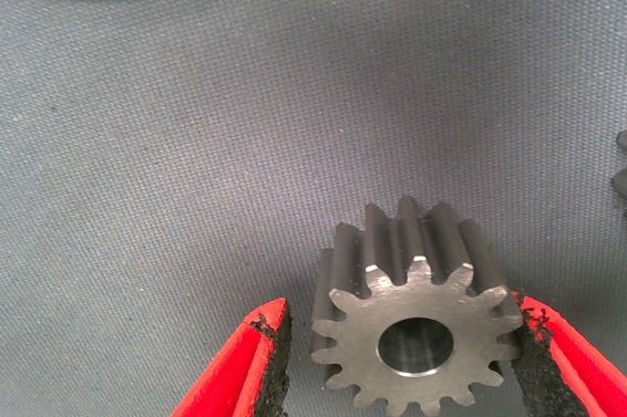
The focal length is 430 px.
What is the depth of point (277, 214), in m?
0.099
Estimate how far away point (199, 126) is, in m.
0.089
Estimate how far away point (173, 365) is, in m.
0.120
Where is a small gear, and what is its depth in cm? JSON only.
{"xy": [412, 332], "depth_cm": 9.1}
